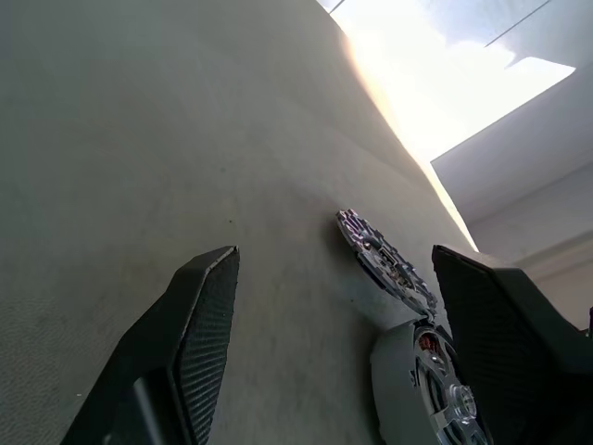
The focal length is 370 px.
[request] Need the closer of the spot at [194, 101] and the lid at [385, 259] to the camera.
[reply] Going with the spot at [194, 101].
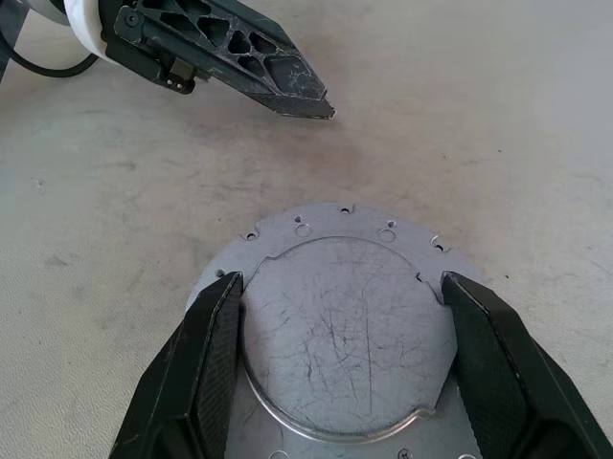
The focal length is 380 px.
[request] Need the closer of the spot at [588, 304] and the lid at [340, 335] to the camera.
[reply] Going with the lid at [340, 335].
